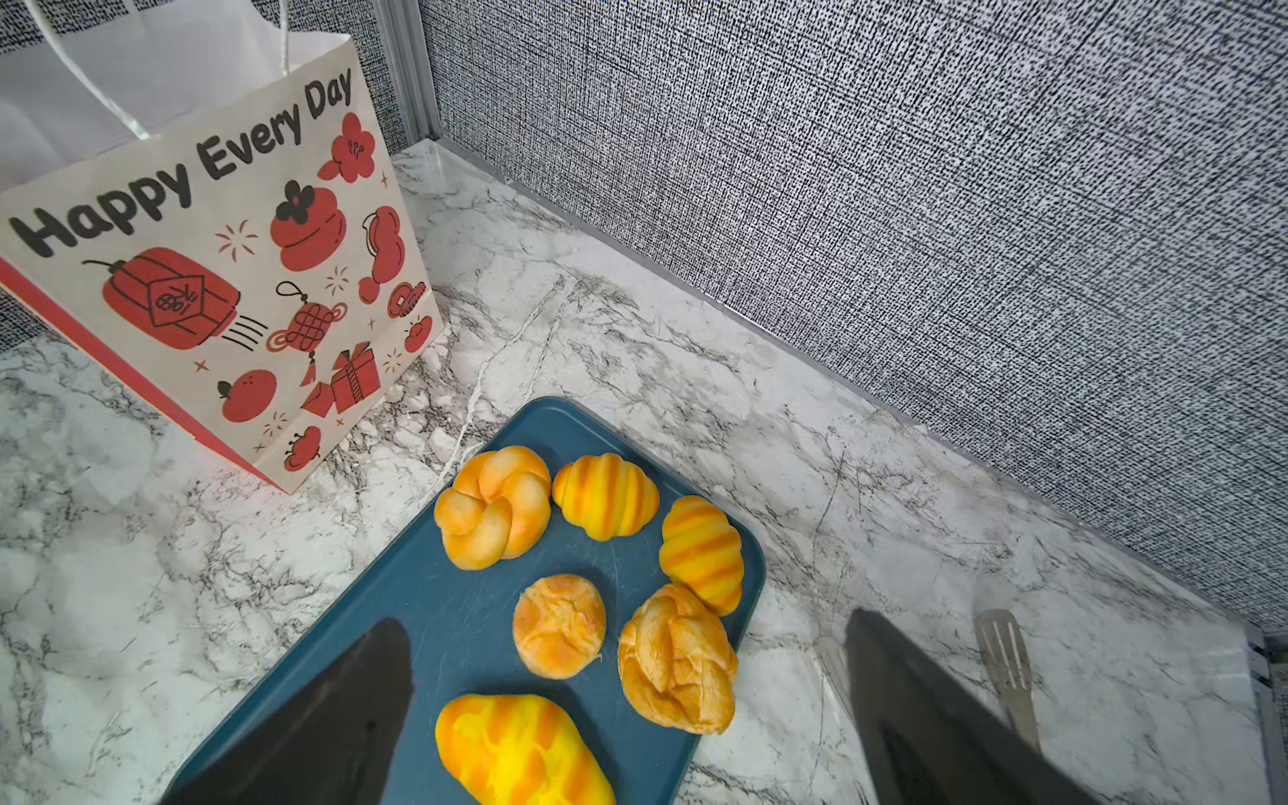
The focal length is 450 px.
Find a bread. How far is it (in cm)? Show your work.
Pixel: (561, 622)
Edges: (512, 626), (605, 626)
Size in pixels = 605 - 512 = 93 px
Physical size ≈ 6.6 cm
Depth = focal length × physical size / size in pixels = 450 × 6.6 / 93 = 31.9 cm
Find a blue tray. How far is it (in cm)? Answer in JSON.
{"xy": [453, 608], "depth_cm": 35.3}
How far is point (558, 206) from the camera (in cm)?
66.7
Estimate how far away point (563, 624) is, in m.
0.32
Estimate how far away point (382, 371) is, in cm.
43.9
